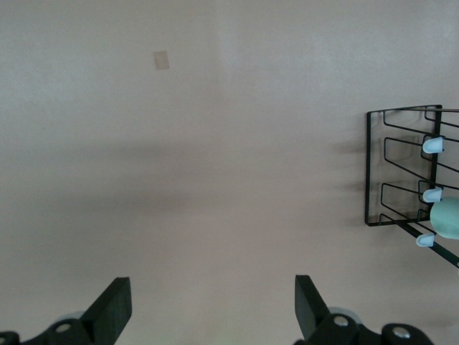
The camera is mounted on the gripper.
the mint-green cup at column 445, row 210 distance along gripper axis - 23.6 centimeters
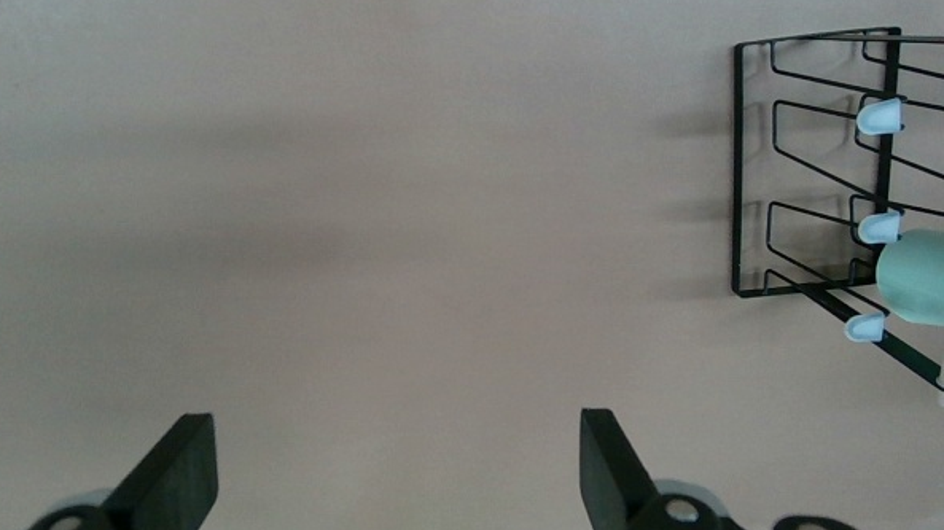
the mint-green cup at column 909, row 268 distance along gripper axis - 23.3 centimeters
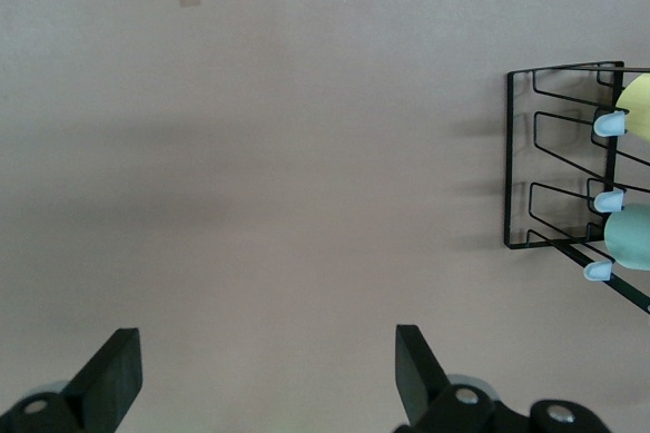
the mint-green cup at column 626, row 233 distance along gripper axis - 23.5 centimeters
